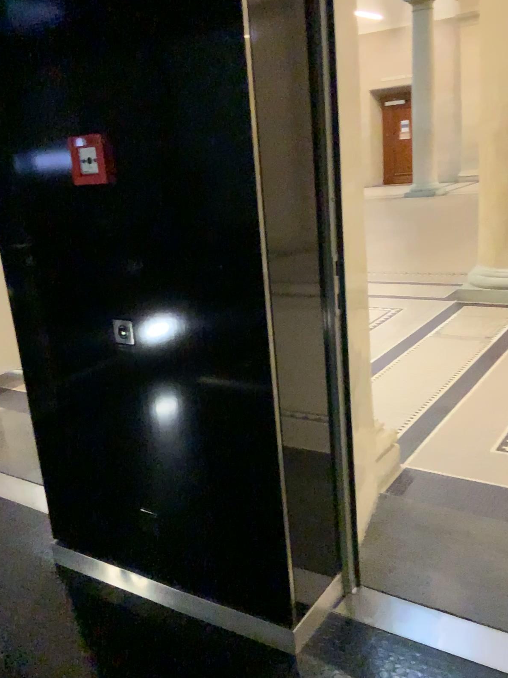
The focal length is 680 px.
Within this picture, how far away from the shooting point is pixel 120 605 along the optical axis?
2.30 m

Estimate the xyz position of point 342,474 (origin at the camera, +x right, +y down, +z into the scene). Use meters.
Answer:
(0.28, 0.43, 2.17)

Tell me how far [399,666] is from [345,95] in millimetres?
1731

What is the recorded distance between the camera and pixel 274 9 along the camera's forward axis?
167 centimetres

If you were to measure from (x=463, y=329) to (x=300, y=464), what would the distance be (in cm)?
327

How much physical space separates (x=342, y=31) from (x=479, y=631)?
190cm

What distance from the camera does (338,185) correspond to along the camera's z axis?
2.04 metres

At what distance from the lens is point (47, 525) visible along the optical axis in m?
2.81

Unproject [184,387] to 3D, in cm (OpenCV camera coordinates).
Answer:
(-20, 14, 199)

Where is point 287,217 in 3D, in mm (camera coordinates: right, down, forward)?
(87, -317, 1782)

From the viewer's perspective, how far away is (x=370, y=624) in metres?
2.12

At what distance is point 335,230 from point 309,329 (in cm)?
30

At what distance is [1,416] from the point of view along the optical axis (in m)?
4.11

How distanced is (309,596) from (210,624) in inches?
15.2

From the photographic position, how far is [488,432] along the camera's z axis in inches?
131

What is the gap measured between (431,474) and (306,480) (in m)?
1.23

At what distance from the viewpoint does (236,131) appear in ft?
5.38

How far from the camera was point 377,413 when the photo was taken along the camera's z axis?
3648mm
